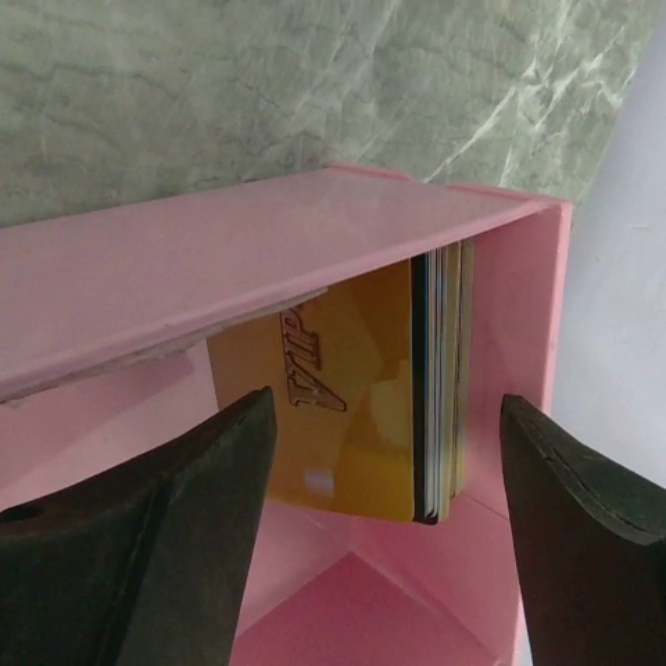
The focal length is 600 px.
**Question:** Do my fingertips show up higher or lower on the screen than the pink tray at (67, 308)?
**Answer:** lower

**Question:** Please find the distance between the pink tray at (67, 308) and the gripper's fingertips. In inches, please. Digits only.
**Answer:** 3

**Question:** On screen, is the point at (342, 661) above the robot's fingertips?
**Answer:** no

